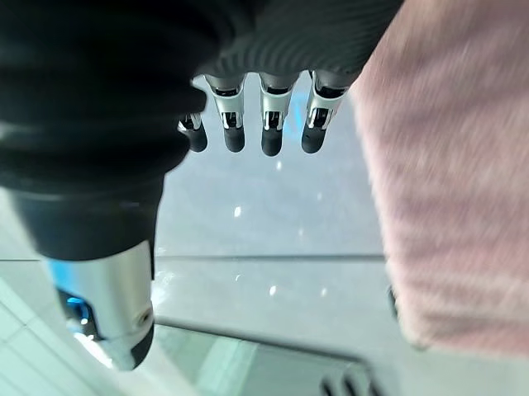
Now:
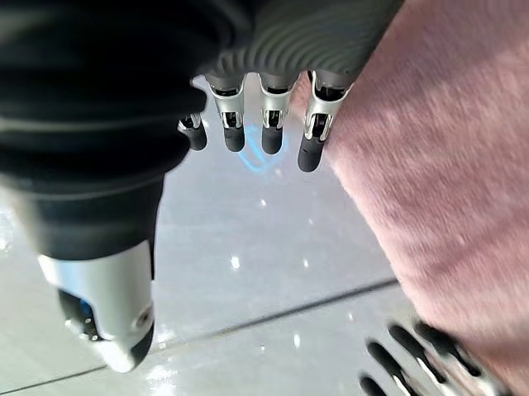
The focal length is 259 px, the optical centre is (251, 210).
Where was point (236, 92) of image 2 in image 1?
on the gripper
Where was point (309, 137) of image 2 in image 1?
moved
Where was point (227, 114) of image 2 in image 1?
on the gripper
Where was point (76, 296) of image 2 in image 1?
on the gripper
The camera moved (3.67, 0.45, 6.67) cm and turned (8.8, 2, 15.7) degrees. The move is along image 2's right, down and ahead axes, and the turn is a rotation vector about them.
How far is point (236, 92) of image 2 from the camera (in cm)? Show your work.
In image 1: it moves with the camera, so can't triangulate
Depth by eye ≈ 13.4 cm
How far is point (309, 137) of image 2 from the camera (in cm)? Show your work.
In image 1: it moved, so can't triangulate
Depth by eye ≈ 15.8 cm
